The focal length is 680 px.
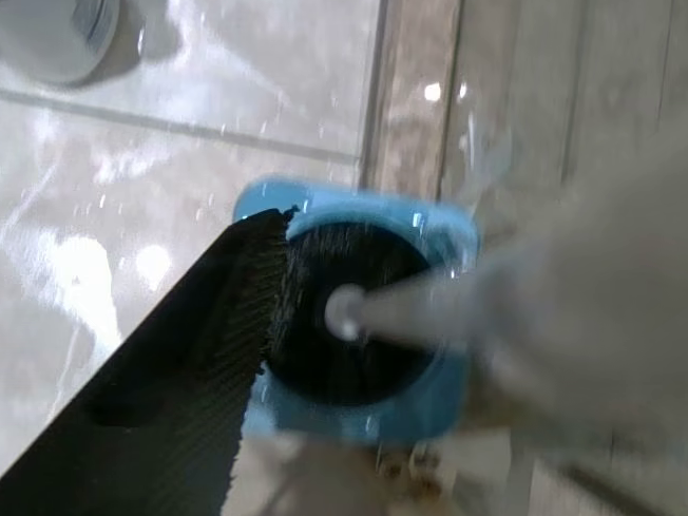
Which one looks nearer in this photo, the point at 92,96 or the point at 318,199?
the point at 318,199

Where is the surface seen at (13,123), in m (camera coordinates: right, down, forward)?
(-0.203, -0.083, 0.458)

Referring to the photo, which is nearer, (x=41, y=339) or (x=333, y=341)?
(x=333, y=341)

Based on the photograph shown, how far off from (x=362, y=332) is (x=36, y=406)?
258 mm

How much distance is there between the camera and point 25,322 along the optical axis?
1.468ft

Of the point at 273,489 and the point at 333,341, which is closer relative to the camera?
the point at 333,341

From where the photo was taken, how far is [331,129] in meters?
0.478

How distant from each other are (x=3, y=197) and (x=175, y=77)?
0.130 m

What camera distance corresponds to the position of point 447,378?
28.1 cm

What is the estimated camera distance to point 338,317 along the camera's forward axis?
28.2 cm

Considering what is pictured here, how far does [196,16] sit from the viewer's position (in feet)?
1.556

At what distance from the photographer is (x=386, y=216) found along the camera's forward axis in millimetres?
286

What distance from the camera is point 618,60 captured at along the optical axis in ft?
1.577

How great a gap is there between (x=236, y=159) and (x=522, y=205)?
0.637 feet

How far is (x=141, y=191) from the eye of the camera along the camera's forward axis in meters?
0.464

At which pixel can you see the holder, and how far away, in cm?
[360,318], 28.0 cm

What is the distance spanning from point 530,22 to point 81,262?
34.2 cm

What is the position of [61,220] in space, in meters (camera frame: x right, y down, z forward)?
(-0.175, -0.024, 0.457)
